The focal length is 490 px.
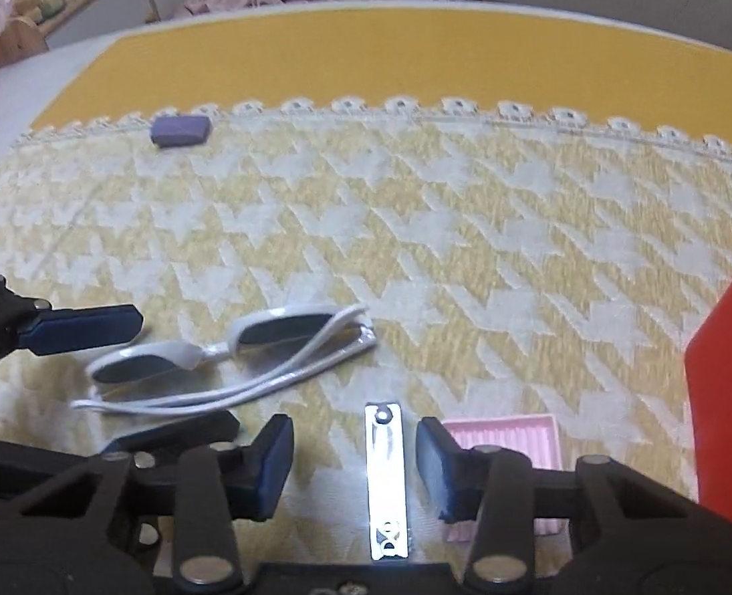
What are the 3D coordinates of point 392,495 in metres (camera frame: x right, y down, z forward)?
(0.009, 0.068, 0.162)

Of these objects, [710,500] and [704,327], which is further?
[704,327]

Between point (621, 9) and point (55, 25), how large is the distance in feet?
3.674

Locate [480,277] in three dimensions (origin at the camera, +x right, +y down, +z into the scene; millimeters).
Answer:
(51, -9, 218)

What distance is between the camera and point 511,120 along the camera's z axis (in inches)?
10.98

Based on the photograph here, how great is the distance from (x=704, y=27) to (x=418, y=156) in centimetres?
112.0

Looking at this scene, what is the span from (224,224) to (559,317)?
6.78 inches

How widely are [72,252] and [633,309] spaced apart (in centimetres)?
30.4

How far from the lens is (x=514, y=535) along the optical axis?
6.4 cm

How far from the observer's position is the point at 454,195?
0.249 meters

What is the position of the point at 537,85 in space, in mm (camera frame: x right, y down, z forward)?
(116, -144, 302)

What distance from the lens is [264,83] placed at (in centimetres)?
34.1

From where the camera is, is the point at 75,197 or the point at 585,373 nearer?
the point at 585,373

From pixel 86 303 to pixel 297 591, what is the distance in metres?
0.235

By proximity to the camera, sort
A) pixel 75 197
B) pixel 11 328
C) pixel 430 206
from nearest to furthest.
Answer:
pixel 11 328
pixel 430 206
pixel 75 197

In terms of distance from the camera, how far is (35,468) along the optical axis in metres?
0.109

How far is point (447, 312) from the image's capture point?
0.209 metres

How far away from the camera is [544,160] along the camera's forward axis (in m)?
0.259

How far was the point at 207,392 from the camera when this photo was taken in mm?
191

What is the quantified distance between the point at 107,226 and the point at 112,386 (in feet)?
0.393

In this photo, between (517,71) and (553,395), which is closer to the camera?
(553,395)

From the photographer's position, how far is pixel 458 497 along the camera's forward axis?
0.310 ft

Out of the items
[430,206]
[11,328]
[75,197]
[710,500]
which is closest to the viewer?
[710,500]
